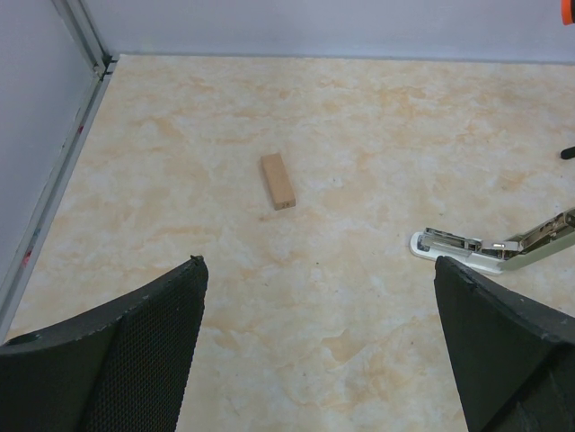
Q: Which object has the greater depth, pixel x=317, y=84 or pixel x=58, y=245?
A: pixel x=317, y=84
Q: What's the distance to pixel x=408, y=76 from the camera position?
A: approx. 60.0cm
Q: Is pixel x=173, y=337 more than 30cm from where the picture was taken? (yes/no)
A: no
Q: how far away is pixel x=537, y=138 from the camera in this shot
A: approx. 52.4cm
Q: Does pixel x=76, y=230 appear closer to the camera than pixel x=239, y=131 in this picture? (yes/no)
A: yes
